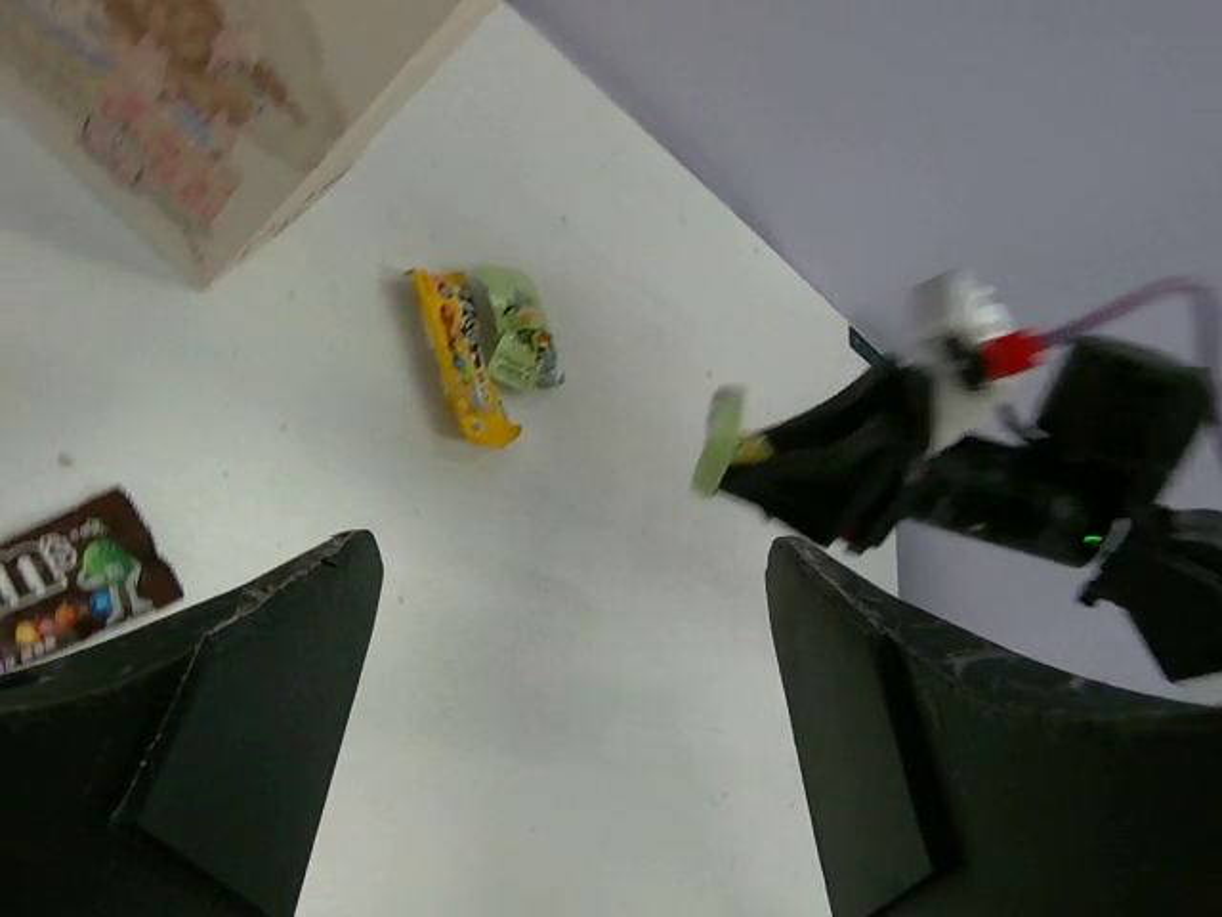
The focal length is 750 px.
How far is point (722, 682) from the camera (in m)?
0.646
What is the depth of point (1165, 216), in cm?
75.6
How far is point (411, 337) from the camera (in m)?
0.496
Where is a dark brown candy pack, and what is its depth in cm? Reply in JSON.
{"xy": [86, 572], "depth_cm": 32.6}
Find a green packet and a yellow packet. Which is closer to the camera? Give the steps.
Green packet: pixel (524, 363), depth ≈ 53.2 cm
Yellow packet: pixel (447, 304), depth ≈ 48.2 cm
Compare the depths: 48.2 < 53.2
Closer: yellow packet
